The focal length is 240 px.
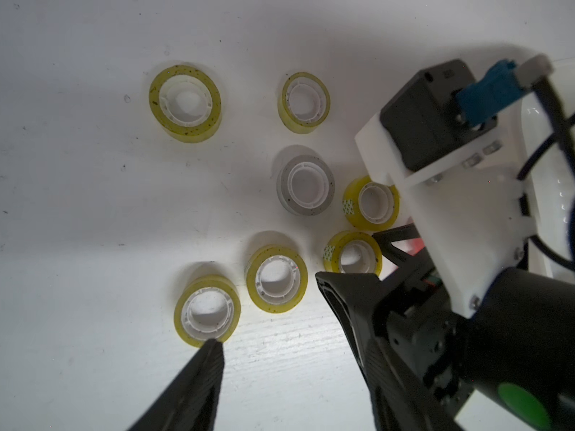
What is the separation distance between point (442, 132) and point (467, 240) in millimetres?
44

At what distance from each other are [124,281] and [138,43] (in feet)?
0.542

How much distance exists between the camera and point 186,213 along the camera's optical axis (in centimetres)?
19.0

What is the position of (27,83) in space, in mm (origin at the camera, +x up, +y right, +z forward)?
(84, -175, 168)

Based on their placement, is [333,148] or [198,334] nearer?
[198,334]

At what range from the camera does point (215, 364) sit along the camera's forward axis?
89mm

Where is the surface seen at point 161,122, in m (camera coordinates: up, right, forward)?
(0.061, -0.087, 0.171)

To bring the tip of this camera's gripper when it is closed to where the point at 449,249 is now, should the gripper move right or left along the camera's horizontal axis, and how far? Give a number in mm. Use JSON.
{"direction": "right", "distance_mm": 61}

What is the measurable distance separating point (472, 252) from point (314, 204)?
0.117 meters

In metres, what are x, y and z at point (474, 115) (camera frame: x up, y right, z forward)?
(0.034, 0.068, 0.084)

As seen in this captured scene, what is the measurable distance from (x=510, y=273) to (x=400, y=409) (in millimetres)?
76

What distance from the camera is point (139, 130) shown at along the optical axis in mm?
183

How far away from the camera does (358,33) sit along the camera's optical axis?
22.7 centimetres

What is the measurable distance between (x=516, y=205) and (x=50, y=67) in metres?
0.287

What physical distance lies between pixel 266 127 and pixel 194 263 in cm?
11.9

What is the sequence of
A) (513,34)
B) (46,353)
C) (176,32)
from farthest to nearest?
(513,34), (176,32), (46,353)

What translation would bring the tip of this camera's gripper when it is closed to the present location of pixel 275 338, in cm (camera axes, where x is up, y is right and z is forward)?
(-4.7, -1.4, 10.8)

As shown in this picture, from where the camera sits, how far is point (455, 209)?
99 millimetres

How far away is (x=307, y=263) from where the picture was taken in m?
0.211

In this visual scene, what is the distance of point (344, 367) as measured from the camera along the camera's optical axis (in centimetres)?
21.7

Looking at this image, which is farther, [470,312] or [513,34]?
[513,34]

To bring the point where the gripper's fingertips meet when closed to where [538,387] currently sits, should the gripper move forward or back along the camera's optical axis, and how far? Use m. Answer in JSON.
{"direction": "back", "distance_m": 0.018}

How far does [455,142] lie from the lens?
84 millimetres

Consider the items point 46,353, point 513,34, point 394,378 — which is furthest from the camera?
point 513,34

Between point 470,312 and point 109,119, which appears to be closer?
point 470,312

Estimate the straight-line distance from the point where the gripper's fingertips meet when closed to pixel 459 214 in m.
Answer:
0.084

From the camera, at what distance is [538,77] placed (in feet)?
0.225
